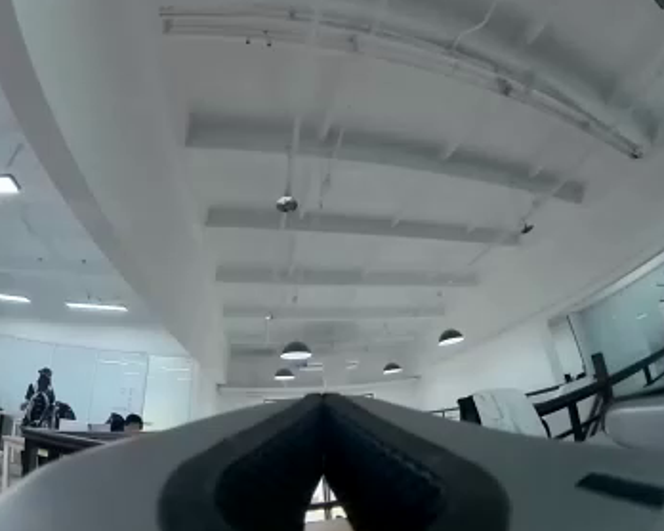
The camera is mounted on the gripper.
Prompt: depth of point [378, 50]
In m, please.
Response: Seen from the camera, point [378, 50] lies at a depth of 1.906 m.

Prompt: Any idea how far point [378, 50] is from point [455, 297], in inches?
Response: A string stretched from point [378, 50] to point [455, 297] would measure 239.2 in.

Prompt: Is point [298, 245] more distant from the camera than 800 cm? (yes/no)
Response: no

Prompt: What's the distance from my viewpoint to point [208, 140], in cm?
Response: Point [208, 140] sits 255.5 cm from the camera.

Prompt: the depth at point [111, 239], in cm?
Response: The z-distance from the camera to point [111, 239] is 152.8 cm.

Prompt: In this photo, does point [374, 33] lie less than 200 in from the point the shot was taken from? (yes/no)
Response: yes

